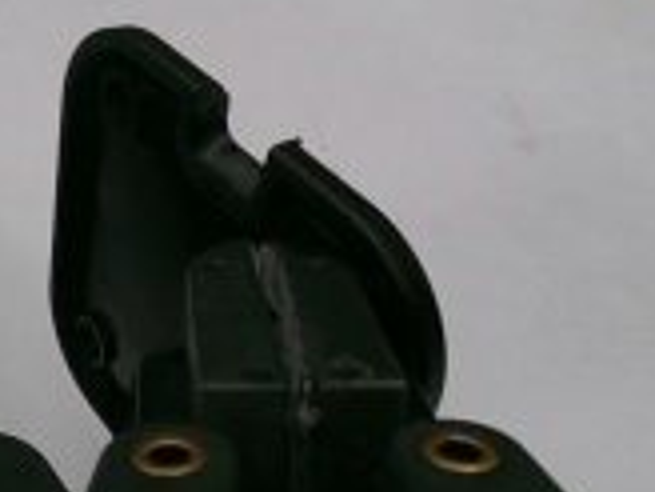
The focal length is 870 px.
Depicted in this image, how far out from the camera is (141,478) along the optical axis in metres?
0.067

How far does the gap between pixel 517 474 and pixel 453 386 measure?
198 mm

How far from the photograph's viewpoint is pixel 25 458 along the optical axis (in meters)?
0.155

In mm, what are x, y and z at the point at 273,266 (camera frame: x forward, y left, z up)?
(106, 7, -2)

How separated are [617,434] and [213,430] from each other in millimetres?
207

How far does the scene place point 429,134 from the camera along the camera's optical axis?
1.101ft

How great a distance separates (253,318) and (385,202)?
224 mm

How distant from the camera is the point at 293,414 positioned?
0.260ft

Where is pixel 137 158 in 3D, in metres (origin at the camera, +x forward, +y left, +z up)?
(0.132, 0.030, 0.014)

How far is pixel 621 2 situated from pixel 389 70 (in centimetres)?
11.2

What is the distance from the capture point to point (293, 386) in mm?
81

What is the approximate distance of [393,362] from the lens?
0.083m

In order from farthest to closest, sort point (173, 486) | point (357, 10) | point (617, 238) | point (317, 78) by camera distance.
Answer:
1. point (357, 10)
2. point (317, 78)
3. point (617, 238)
4. point (173, 486)

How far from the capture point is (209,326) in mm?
89

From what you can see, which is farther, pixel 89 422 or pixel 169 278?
pixel 89 422

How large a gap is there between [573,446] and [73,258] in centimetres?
16.1

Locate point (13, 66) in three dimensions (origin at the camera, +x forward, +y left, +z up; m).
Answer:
(0.349, 0.131, 0.075)

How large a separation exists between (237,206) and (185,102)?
1.6 cm

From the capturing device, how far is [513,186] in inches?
12.64

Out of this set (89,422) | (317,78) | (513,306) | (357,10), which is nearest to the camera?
(89,422)

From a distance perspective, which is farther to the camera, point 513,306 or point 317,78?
point 317,78

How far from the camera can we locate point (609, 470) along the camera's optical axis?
25.3 centimetres

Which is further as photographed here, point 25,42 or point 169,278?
point 25,42
